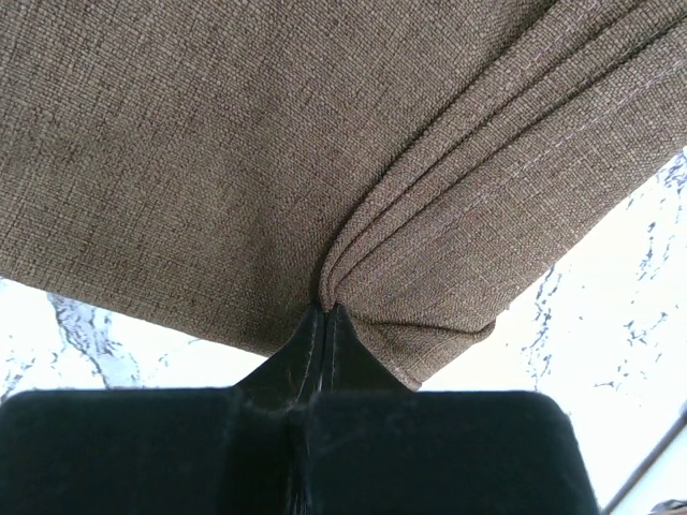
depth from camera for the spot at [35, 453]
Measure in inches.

1.2 in.

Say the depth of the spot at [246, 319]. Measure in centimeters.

13.9 cm.

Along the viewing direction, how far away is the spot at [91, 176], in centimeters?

10.7 cm.

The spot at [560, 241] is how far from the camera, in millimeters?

138 mm.

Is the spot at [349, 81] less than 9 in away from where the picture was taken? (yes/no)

Yes.

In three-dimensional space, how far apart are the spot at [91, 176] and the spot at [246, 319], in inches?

2.4 in.

